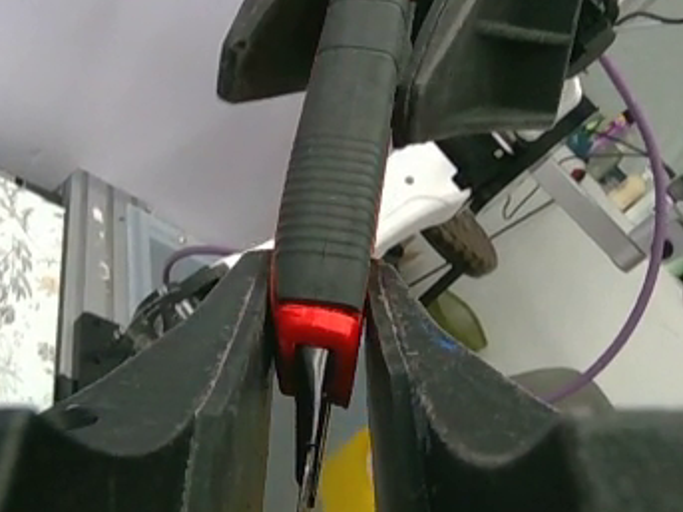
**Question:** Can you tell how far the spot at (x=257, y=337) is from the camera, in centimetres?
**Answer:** 10

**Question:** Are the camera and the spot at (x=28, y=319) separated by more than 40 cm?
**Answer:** yep

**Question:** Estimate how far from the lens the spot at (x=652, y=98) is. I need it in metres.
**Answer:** 3.15

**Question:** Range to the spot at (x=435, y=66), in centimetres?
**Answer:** 15

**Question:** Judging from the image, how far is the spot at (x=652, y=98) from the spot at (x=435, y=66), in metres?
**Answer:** 3.31

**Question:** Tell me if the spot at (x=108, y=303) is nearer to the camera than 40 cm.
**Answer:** nope

